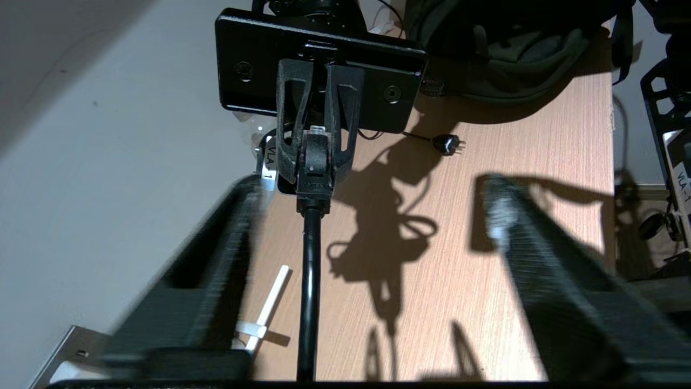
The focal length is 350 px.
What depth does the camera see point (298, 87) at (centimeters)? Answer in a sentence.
The depth of point (298, 87) is 17.2 cm.
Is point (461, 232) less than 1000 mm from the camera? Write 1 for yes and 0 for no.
1
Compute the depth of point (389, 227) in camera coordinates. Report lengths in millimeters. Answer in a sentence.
The distance between the lens and point (389, 227) is 544 mm.
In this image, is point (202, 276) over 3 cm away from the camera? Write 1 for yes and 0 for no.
1
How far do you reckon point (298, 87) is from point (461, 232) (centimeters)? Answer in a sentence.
The estimated distance from point (461, 232) to point (298, 87) is 37.3 cm.
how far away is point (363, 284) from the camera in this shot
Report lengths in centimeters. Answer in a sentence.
Point (363, 284) has a depth from the camera of 51.0 cm.
